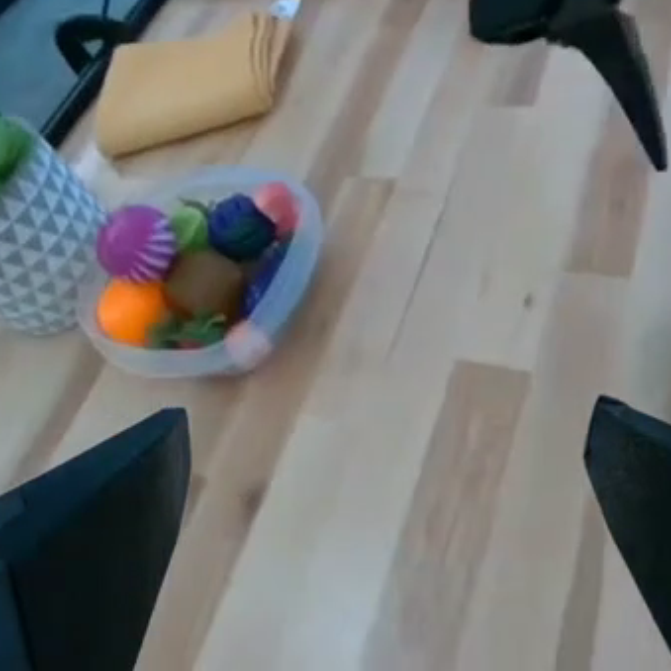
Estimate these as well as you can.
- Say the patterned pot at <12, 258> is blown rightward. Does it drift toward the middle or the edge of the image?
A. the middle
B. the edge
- A. the middle
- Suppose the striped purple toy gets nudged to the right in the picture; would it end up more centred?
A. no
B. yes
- B. yes
